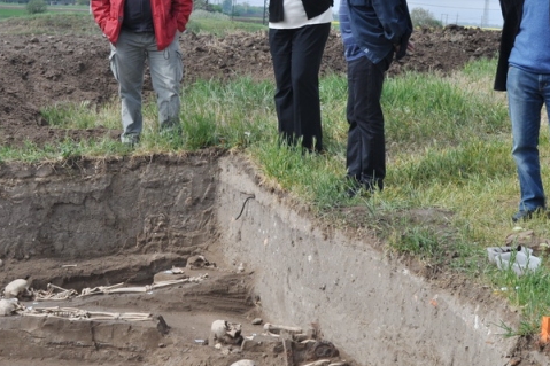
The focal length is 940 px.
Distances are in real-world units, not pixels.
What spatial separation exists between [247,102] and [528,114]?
3.96 m

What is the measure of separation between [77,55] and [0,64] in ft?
3.91

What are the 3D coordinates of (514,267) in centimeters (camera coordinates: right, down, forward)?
(136, 48, 542)

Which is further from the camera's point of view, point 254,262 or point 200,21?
point 200,21

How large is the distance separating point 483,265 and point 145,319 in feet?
8.22

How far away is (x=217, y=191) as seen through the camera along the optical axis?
8402mm

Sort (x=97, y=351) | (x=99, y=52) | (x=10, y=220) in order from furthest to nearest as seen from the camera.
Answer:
1. (x=99, y=52)
2. (x=10, y=220)
3. (x=97, y=351)

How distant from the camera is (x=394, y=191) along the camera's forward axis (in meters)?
7.00

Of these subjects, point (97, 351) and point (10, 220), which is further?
point (10, 220)

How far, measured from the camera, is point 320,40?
7.38 meters

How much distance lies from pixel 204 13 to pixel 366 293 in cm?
3208

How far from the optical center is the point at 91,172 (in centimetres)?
819

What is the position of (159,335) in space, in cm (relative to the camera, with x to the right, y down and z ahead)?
(-82, 108, 669)

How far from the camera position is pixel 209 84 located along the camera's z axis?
10796 mm

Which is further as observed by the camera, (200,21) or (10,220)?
(200,21)

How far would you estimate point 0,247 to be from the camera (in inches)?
316

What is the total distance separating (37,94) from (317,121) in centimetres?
476

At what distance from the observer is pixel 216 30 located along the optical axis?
2369 centimetres

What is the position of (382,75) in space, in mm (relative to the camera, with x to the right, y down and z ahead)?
(766, -767, 6701)

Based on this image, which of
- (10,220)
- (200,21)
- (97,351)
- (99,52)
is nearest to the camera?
(97,351)

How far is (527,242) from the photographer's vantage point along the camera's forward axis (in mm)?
5948

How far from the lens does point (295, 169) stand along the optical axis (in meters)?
7.39

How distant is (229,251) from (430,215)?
2310mm
